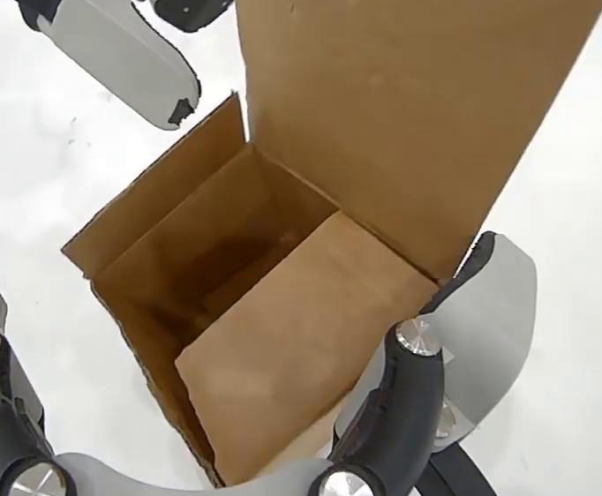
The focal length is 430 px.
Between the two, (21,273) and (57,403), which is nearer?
(57,403)

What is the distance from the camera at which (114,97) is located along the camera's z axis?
0.298 metres

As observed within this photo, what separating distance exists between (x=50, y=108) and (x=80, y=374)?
22.6 cm

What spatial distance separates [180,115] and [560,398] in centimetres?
17.2

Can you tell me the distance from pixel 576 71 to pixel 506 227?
0.100 meters

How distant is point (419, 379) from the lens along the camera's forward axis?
0.082m

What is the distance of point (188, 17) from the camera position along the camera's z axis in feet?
0.671

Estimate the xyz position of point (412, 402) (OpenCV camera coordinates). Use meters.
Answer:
(0.018, 0.027, 0.079)

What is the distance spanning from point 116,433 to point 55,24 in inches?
7.13

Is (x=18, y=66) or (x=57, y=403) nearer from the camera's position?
(x=57, y=403)

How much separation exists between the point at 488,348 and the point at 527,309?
0.016 metres

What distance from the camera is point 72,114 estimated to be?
0.300 m

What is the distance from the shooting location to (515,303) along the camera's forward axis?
92 mm

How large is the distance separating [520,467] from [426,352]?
0.391 feet

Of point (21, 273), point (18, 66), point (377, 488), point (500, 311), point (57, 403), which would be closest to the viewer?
point (377, 488)

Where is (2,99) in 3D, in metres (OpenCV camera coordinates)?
(-0.274, -0.133, 0.331)

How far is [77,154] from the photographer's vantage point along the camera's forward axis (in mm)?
281

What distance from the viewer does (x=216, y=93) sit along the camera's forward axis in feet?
0.913

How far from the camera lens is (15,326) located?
0.754 ft

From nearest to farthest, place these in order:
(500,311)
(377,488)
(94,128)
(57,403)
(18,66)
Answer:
(377,488)
(500,311)
(57,403)
(94,128)
(18,66)

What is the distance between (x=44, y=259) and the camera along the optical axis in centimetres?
24.7

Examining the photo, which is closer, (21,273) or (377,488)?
(377,488)

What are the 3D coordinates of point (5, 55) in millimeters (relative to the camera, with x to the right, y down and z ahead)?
(-297, -192, 361)
